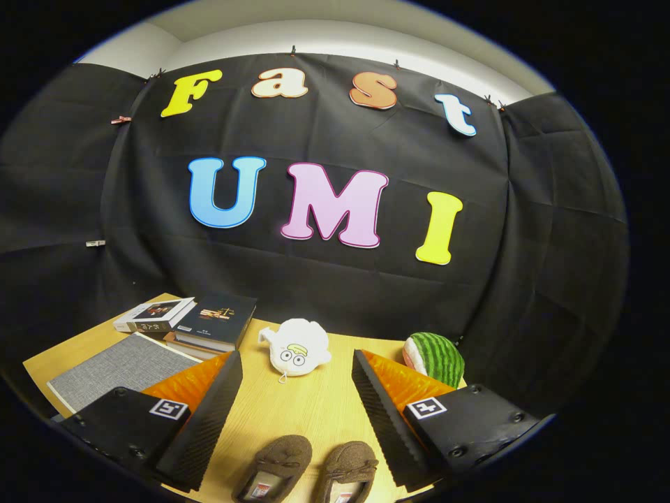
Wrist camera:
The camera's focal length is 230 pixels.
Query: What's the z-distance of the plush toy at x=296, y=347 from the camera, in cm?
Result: 50.3 centimetres.
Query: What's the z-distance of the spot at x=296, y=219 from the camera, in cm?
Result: 81.0 centimetres.
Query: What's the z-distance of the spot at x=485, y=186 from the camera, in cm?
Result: 83.0 centimetres.
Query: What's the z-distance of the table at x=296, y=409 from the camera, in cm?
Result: 38.4 centimetres.
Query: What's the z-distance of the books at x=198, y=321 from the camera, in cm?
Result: 47.9 centimetres.
